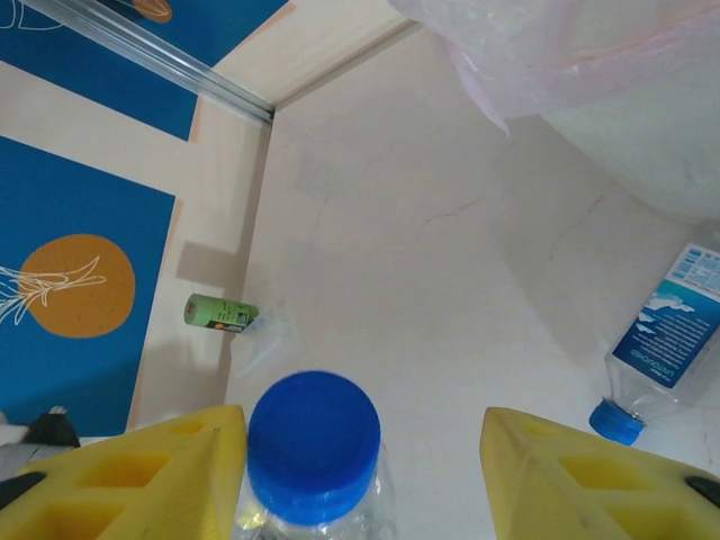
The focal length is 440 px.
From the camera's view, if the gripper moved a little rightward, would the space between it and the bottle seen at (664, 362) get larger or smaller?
smaller
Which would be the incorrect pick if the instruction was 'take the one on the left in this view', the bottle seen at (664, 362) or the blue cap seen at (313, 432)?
the bottle
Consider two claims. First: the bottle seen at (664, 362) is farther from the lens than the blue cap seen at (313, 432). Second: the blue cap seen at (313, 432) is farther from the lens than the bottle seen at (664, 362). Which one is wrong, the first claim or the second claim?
the second claim
